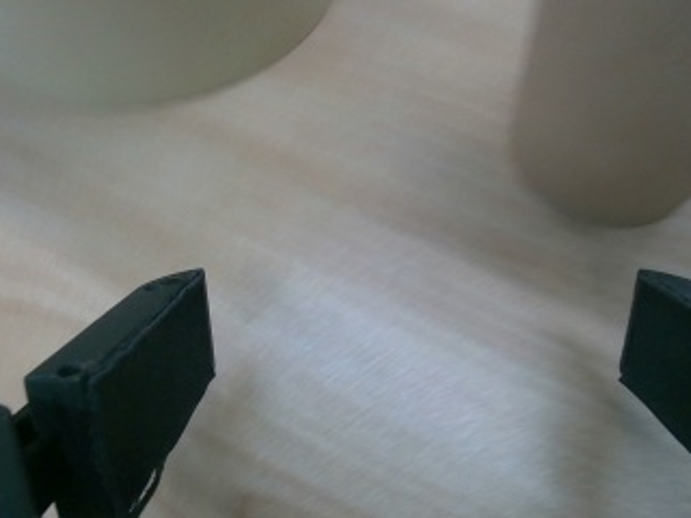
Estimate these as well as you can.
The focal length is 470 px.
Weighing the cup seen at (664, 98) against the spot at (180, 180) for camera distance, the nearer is the cup seen at (664, 98).
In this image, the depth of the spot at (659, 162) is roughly 9.3 centimeters.
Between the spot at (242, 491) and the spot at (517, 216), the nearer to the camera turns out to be the spot at (242, 491).
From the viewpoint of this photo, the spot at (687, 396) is 7.0 centimeters away.
